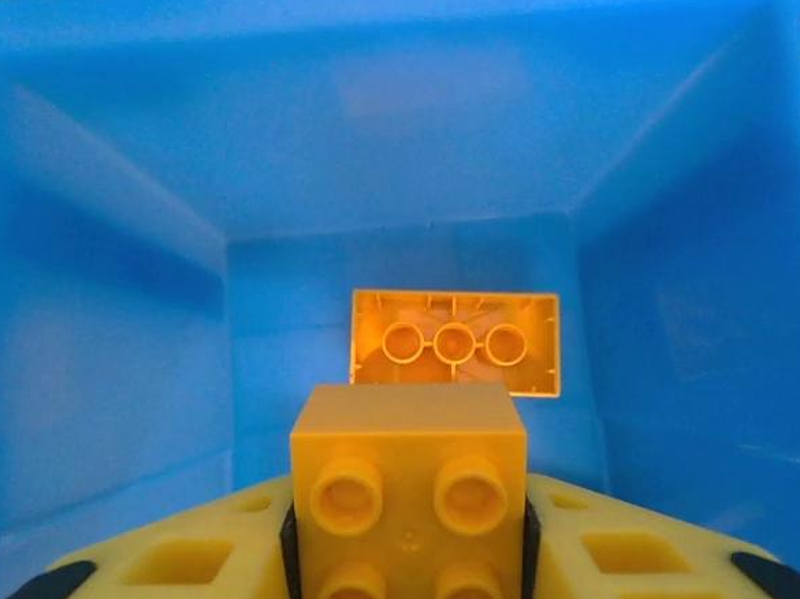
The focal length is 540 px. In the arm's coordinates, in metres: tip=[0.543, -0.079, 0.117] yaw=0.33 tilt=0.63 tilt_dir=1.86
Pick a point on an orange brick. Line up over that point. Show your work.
Orange brick: pixel (409, 508)
Spot straight below the gripper: (411, 501)
Error right in the picture ≈ -0.001 m
Error up in the picture ≈ 0.003 m
Picture right, in the arm's axes = (cos(yaw), sin(yaw)) = (cos(0.33), sin(0.33)) = (0.946, 0.324)
Picture up, in the arm's axes = (-sin(yaw), cos(yaw)) = (-0.324, 0.946)
Move = error right × picture right + error up × picture up = -0.001 × (0.946, 0.324) + 0.003 × (-0.324, 0.946) = (-0.002, 0.003) m
Goal = tip + move = (0.543, -0.079) + (-0.002, 0.003) = (0.541, -0.076) m
Distance to move = √((-0.002)² + 0.003²) = 0.004 m
Lined up already (within 0.02 m)? 0.004 < 0.02, so yes
